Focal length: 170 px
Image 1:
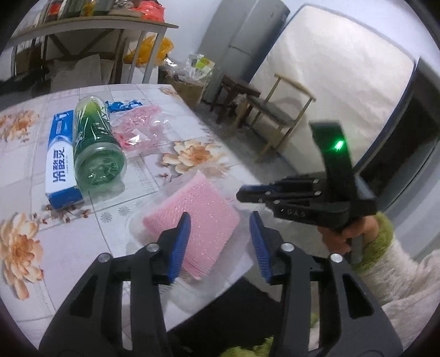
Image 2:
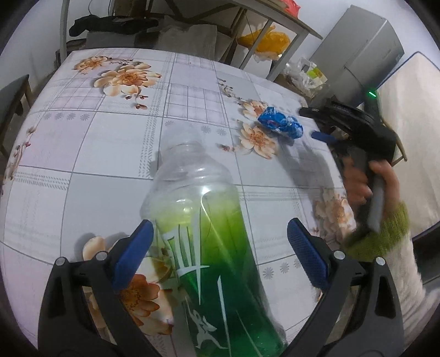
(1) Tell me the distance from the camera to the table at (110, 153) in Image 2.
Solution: About 15.9 cm
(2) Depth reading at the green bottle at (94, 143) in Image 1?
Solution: About 14.6 cm
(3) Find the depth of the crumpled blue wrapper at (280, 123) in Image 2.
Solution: About 27.0 cm
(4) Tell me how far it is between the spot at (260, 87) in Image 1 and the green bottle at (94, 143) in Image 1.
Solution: About 189.7 cm
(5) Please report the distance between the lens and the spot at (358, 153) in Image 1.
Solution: About 110.0 cm
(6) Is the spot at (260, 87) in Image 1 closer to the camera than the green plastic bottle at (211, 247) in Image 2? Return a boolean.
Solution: False
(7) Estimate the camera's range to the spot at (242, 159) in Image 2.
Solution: About 23.0 cm
